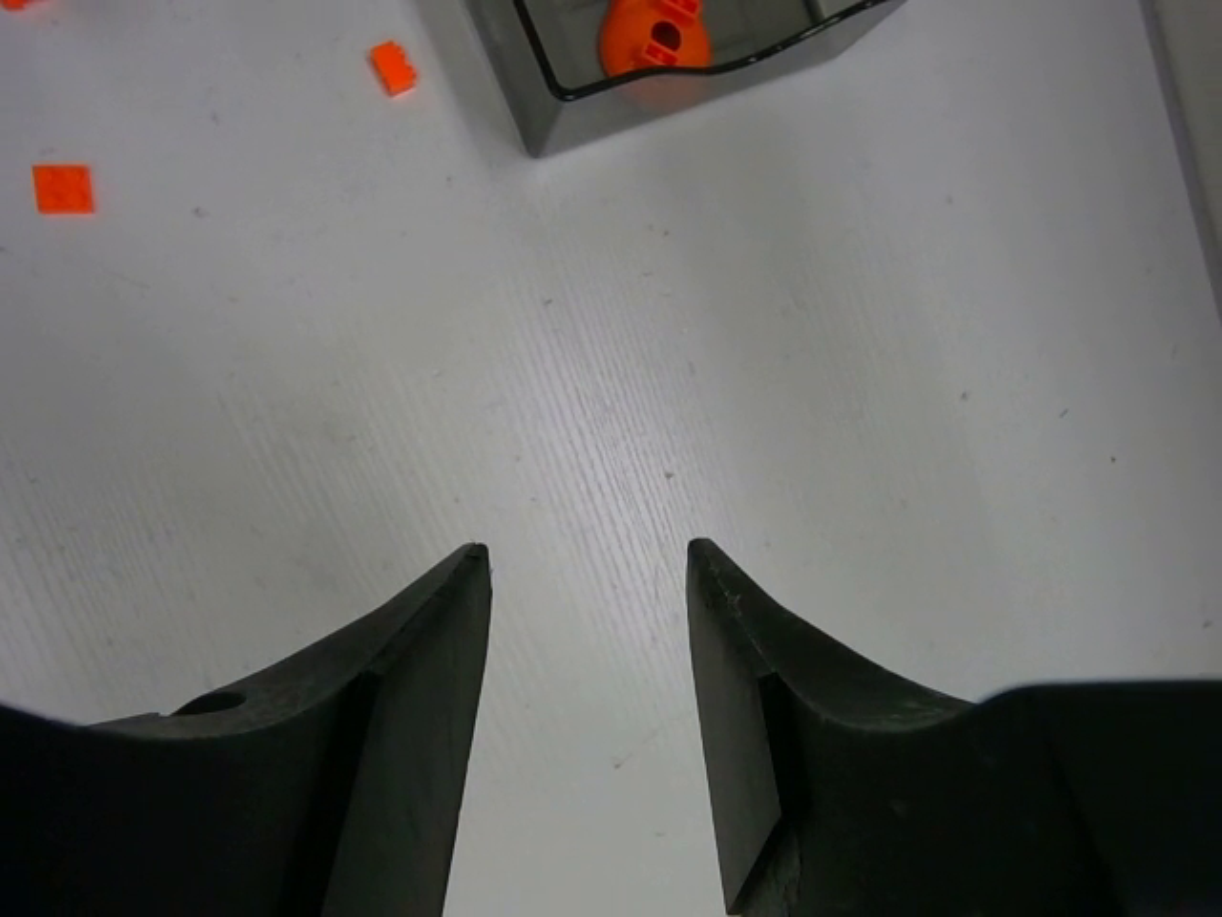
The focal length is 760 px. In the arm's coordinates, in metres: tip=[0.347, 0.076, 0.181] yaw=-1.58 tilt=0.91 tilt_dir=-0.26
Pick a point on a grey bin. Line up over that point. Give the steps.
Grey bin: at (573, 106)
Going straight down, the gripper lands at: (485, 514)
Error right in the picture ~ 0.023 m
Error up in the picture ~ 0.136 m
Picture right, in the arm's axes = (cos(yaw), sin(yaw)) = (cos(-1.58), sin(-1.58)) = (-0.009, -1.000)
Picture up, in the arm's axes = (-sin(yaw), cos(yaw)) = (1.000, -0.009)
Move = error right * picture right + error up * picture up = 0.023 * (-0.009, -1.000) + 0.136 * (1.000, -0.009) = (0.136, -0.024) m
Target = tip + move = (0.347, 0.076) + (0.136, -0.024) = (0.483, 0.052) m
Length of the move = sqrt(0.136**2 + (-0.024)**2) = 0.138 m
Lined up before the move (within 0.02 m)? 0.138 >= 0.02, so no
